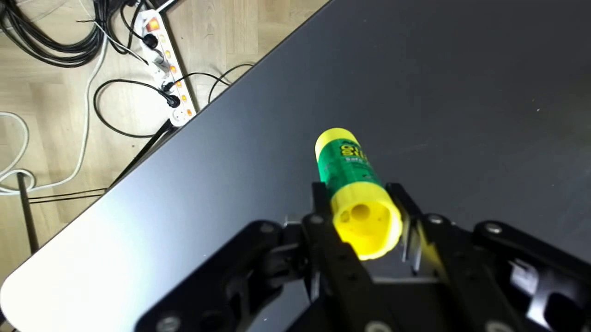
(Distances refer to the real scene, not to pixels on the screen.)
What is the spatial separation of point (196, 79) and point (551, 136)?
90.3cm

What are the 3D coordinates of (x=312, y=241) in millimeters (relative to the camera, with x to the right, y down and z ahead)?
(5, 24, 112)

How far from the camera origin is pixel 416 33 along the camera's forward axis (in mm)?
309

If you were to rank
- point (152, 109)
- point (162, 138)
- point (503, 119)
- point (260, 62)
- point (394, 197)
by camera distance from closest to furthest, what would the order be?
1. point (394, 197)
2. point (260, 62)
3. point (503, 119)
4. point (162, 138)
5. point (152, 109)

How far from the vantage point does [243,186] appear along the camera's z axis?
13.36 inches

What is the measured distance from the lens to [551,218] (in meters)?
0.401

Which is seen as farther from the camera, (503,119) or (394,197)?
(503,119)

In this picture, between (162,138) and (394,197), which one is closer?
(394,197)

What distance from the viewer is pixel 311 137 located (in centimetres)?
33.1

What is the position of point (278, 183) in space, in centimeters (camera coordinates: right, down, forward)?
(-1.9, 1.7, 34.3)

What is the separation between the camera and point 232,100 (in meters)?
0.309

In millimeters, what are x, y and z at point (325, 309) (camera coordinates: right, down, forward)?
(7, 36, 86)

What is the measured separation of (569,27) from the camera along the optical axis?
1.062 feet

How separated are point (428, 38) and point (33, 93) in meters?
1.122

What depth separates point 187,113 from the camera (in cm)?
101.8

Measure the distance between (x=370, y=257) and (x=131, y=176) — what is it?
0.259 m

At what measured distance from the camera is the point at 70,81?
3.235ft

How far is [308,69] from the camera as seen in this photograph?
0.308 metres

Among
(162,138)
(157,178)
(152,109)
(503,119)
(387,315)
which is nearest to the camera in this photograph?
(387,315)

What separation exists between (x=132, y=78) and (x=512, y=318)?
3.616ft

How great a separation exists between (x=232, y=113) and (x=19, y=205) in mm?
1167

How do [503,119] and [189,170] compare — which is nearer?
[189,170]

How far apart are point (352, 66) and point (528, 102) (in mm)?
190
